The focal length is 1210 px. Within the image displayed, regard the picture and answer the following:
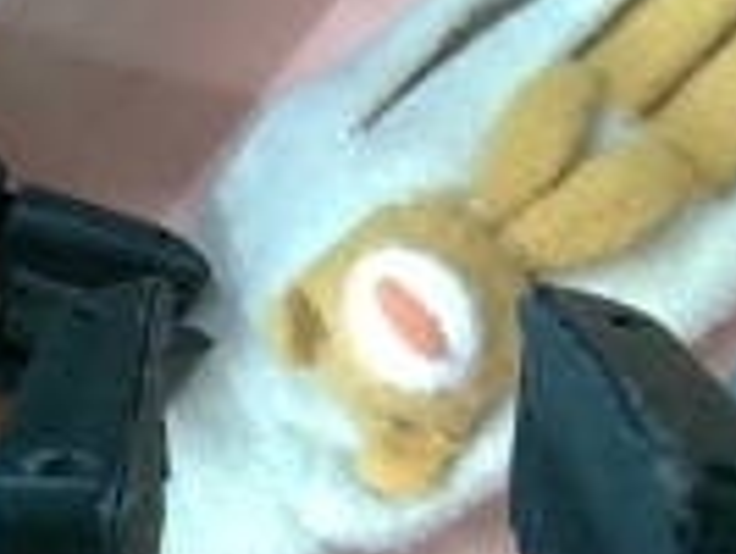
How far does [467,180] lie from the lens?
213 millimetres

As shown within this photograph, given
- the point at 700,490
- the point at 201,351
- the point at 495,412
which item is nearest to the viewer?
the point at 700,490

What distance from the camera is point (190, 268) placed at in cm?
22.9

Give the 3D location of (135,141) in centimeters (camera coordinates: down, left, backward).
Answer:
(-3.4, 5.9, -29.9)

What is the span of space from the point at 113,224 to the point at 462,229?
6.6 centimetres

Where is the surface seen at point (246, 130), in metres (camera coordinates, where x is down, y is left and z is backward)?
(-0.039, 0.033, -0.317)

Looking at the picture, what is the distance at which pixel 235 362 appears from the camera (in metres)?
0.222

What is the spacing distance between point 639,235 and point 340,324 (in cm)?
5.0

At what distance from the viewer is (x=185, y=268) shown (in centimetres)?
22.8

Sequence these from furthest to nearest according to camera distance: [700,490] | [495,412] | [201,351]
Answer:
[201,351] → [495,412] → [700,490]

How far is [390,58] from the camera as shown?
233mm

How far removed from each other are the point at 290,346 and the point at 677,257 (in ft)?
0.213

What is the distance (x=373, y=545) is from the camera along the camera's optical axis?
21.1cm

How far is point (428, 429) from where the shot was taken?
0.200 metres

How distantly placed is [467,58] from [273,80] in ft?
0.313

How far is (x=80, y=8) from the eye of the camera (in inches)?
10.60

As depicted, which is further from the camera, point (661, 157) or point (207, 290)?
point (207, 290)

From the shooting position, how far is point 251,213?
0.233 meters

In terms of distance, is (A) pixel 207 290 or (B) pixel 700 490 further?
(A) pixel 207 290

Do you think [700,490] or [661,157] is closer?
[700,490]

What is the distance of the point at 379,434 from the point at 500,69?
0.071 meters

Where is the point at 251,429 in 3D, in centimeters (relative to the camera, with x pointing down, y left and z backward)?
(2.8, 2.2, -21.9)

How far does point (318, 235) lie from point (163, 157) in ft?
0.335
